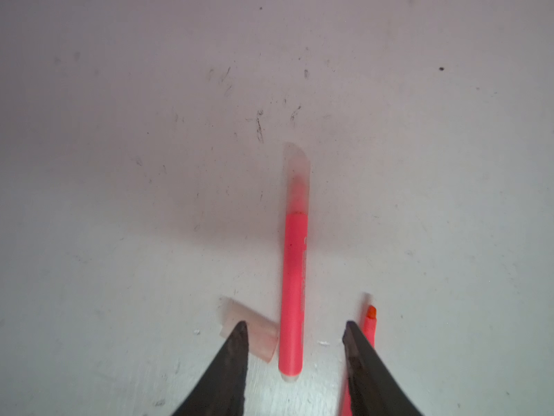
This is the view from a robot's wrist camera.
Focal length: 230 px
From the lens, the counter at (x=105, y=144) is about 173 millimeters away.
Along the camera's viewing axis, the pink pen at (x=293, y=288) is 149 millimeters out.
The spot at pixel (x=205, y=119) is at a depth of 171 millimeters.
